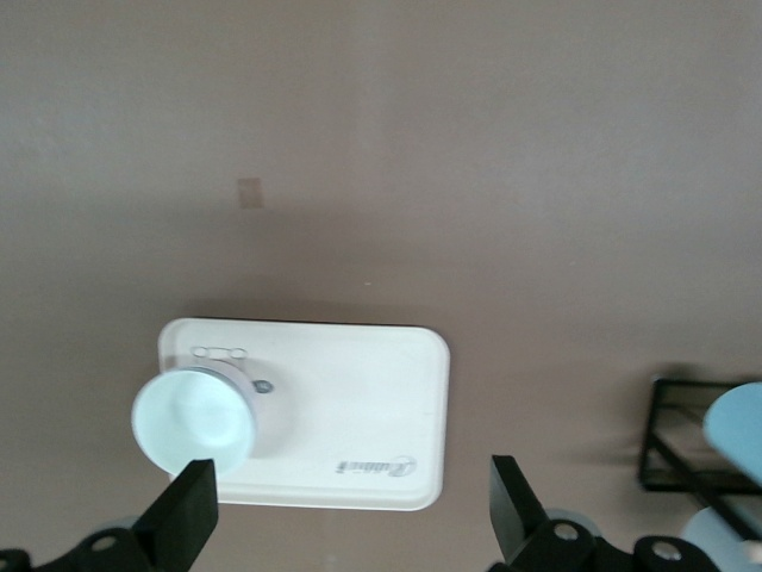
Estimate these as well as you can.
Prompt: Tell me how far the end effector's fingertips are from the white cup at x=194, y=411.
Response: 15.5 inches

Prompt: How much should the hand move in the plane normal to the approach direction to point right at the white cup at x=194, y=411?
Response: left 7.7 inches; down 3.8 inches

